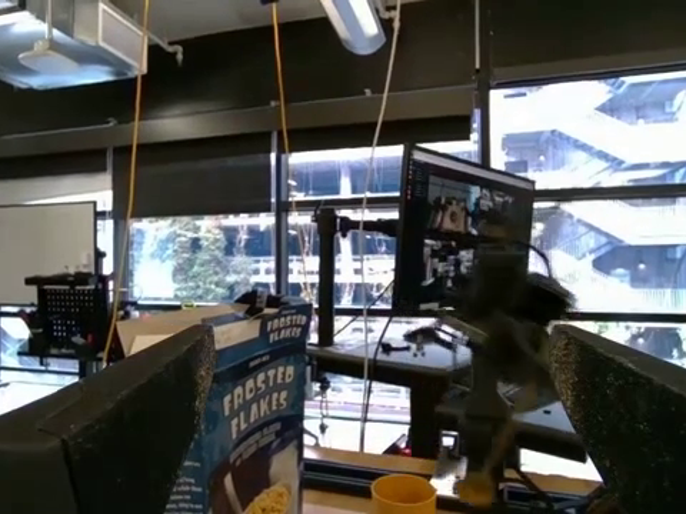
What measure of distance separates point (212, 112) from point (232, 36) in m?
0.602

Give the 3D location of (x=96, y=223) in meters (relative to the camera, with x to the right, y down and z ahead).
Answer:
(-1.875, -0.256, 3.471)

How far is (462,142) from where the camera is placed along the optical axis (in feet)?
10.416

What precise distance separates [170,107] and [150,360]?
3950mm

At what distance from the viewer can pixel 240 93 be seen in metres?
3.503

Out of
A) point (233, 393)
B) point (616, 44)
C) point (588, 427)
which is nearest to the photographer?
point (588, 427)

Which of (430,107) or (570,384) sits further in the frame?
(430,107)

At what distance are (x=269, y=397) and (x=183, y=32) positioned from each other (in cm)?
382.1

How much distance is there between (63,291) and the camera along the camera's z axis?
2.268 meters

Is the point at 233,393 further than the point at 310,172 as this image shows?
No

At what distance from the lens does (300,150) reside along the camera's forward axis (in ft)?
11.284

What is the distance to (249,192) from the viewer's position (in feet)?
11.446

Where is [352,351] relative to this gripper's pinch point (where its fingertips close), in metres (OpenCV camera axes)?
(0.016, 0.237, 1.142)

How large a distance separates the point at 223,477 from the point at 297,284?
3033 mm

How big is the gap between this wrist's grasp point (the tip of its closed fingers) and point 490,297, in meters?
0.437

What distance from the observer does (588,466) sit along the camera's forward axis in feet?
2.768

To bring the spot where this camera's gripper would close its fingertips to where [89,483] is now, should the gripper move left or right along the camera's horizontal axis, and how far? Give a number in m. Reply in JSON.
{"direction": "left", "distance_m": 0.044}

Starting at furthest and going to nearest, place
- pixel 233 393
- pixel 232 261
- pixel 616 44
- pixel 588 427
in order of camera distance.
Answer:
pixel 232 261 → pixel 616 44 → pixel 233 393 → pixel 588 427

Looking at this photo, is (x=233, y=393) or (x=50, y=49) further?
(x=50, y=49)

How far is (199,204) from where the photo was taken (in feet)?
11.661

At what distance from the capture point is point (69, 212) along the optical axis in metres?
3.473

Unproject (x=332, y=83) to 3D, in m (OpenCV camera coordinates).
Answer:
(-0.080, -1.257, 3.356)

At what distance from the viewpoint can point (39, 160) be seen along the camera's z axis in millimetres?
3756

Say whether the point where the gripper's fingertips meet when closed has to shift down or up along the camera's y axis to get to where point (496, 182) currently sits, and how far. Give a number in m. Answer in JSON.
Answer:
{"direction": "up", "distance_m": 0.223}

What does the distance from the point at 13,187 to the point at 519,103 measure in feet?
13.251

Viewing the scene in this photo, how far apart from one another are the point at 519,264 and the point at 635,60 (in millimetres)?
3069

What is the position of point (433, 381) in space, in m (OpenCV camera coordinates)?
(0.208, 0.287, 1.063)
